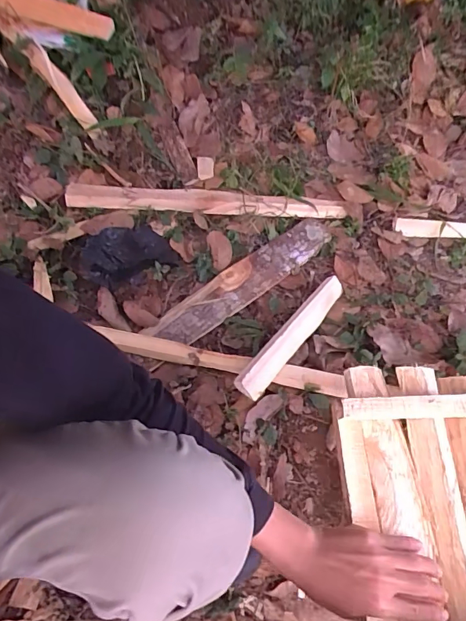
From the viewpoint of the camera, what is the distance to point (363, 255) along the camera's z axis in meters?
1.03

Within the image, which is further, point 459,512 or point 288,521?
point 459,512

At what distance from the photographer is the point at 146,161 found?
1070mm

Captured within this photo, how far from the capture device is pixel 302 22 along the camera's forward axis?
1.16m

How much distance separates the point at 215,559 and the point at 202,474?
49mm

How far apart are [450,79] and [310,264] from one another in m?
0.74

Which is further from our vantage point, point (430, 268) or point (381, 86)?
point (381, 86)

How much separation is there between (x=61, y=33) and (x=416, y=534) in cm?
120.5

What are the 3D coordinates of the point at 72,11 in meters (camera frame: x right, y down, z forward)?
(-0.371, -0.694, 1.028)

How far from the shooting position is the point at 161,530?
0.868ft

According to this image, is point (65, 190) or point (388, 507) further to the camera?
point (65, 190)

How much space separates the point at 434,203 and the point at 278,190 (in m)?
0.38

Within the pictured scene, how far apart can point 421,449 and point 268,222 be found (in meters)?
0.65

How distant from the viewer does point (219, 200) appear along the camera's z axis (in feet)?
3.41

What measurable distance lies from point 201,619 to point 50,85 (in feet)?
3.68

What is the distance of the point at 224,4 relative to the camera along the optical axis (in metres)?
1.17

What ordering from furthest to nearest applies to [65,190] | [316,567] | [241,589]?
1. [65,190]
2. [241,589]
3. [316,567]

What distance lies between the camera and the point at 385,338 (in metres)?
0.90

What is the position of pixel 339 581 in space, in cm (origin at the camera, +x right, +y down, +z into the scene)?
(10.8, 27.4, 44.9)

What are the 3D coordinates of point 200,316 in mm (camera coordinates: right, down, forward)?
(-67, 12, 911)

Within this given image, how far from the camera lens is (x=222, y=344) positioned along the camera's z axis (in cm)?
89.3

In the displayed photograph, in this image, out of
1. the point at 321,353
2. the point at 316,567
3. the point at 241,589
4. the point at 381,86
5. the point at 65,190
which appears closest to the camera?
the point at 316,567

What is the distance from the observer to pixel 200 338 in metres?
0.90
